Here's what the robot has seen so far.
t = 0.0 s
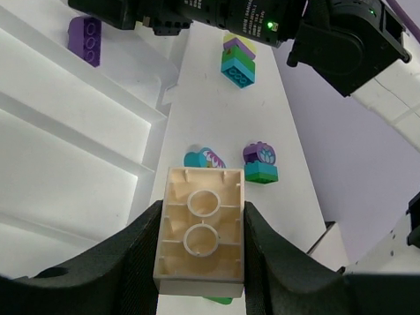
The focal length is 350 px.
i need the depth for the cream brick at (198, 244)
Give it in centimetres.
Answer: 13 cm
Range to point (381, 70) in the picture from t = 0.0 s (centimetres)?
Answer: 28 cm
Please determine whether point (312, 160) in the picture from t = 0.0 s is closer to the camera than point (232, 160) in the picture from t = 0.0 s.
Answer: no
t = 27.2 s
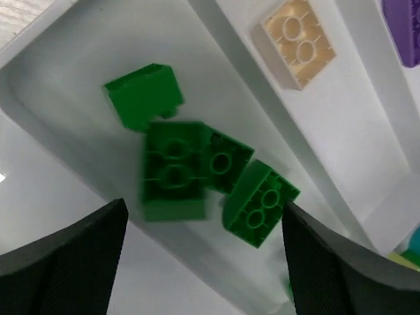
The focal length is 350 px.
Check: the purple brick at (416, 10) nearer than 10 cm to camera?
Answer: no
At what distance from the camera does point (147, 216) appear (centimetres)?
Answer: 17 cm
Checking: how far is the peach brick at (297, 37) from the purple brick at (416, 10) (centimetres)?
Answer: 9 cm
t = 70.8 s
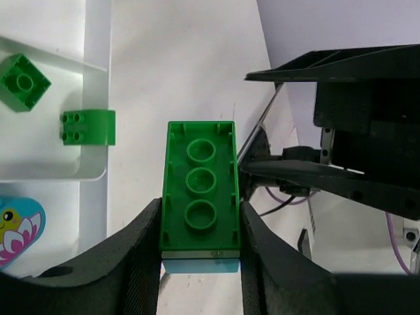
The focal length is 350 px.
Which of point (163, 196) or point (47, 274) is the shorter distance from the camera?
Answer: point (47, 274)
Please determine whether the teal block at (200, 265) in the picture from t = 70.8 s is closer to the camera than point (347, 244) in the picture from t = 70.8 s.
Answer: yes
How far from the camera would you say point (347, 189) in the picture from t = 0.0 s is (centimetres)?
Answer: 83 cm
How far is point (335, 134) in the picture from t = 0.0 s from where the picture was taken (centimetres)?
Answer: 82 cm
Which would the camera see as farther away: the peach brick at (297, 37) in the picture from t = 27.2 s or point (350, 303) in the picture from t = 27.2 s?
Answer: the peach brick at (297, 37) in the picture from t = 27.2 s
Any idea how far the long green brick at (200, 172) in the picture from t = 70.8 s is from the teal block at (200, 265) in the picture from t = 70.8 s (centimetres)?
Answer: 4 cm
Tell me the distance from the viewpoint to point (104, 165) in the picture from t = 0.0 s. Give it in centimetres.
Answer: 41 cm
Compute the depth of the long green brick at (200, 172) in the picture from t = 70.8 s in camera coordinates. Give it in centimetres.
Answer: 15 cm
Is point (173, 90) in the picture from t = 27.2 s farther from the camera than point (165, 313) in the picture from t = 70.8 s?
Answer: no
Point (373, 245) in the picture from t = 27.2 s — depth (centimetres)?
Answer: 27 cm
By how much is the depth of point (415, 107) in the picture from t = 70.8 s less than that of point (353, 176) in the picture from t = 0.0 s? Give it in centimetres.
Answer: 60 cm
